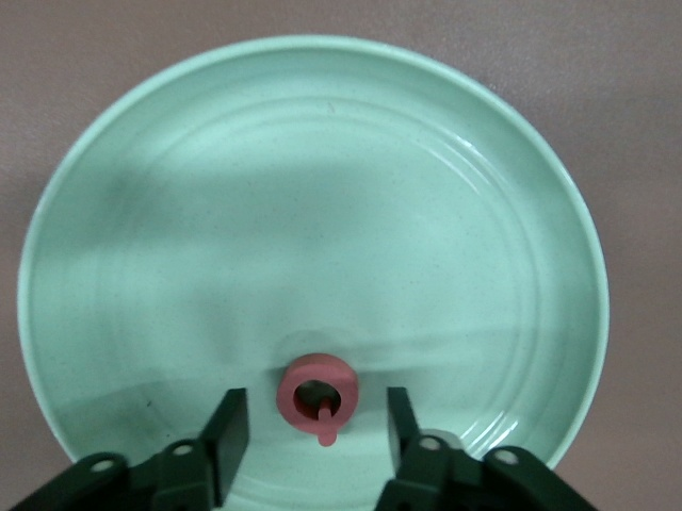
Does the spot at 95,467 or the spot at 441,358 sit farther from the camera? The farther one is the spot at 441,358.
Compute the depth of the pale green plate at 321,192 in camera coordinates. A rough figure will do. It's roughly 15 cm from the lens.
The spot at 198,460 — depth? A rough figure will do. Roughly 11 cm from the viewpoint.
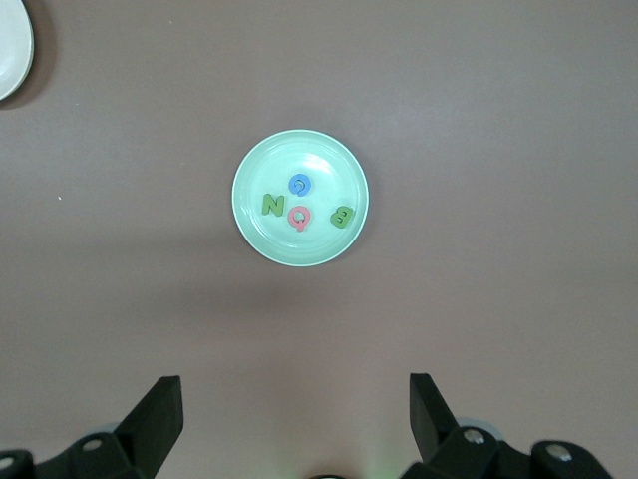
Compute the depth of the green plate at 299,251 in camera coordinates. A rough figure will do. It's roughly 58 cm from the lens.
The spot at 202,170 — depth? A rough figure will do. Roughly 58 cm from the viewpoint.
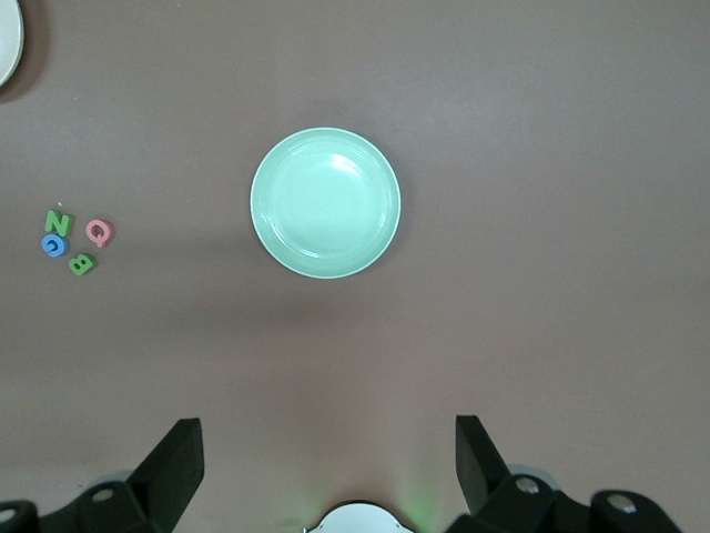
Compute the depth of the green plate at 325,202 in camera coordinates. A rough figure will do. It's roughly 59 cm from the lens.
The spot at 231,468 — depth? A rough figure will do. Roughly 69 cm from the viewpoint.
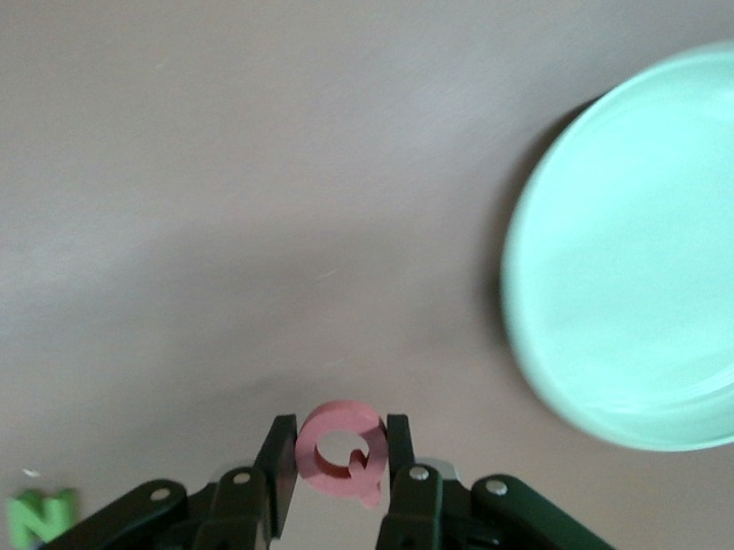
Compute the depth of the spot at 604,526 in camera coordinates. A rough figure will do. It's roughly 27 cm from the lens.
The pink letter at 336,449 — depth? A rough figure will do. Roughly 25 cm from the viewpoint.
